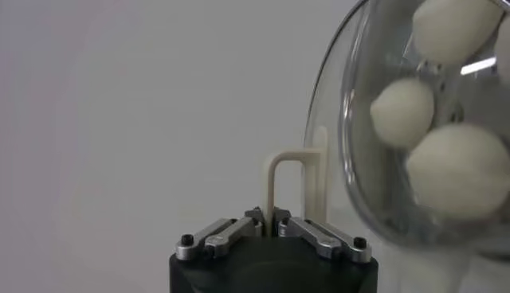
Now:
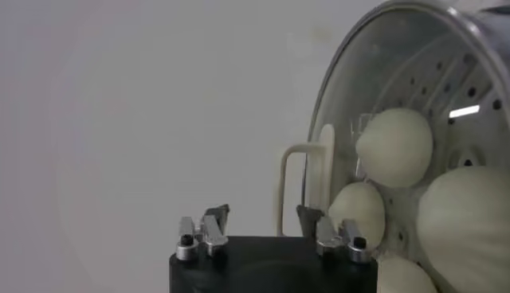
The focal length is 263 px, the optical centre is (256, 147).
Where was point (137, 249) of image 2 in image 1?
[160, 182]
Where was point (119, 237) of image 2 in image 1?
[142, 169]
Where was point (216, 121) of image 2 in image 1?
[241, 55]
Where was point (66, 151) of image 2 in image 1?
[89, 82]
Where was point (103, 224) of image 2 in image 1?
[125, 156]
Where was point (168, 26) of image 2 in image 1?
out of view
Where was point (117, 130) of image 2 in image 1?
[140, 61]
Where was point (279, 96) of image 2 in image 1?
[307, 31]
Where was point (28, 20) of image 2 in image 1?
out of view
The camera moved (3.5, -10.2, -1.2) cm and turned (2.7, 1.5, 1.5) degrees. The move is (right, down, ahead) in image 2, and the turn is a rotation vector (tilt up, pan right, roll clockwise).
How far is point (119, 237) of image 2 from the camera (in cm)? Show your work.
In image 1: (142, 169)
Lens distortion: small
With the camera's turn undone = (142, 169) rotated by (-2.7, -1.5, -1.5) degrees = (134, 185)
Disparity in y = 185 - 237 = -52 px
Pixels from centre = 185 - 147 = 38 px
Depth = (focal length * move down - pixels from centre * move ahead) / disparity = (263 * (-10.2) - 38 * (-1.2)) / (-52) = (-2682.6 - (-45.6)) / (-52) = -2637 / (-52) = 50.7 cm
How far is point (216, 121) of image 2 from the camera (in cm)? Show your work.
In image 1: (241, 55)
Lens distortion: small
With the camera's turn undone = (241, 55) rotated by (-2.7, -1.5, -1.5) degrees = (232, 69)
Disparity in y = 69 - 121 = -52 px
Pixels from centre = 69 - 147 = -78 px
Depth = (focal length * move down - pixels from centre * move ahead) / disparity = (263 * (-10.2) - (-78) * (-1.2)) / (-52) = (-2682.6 - 93.6) / (-52) = -2776.2 / (-52) = 53.4 cm
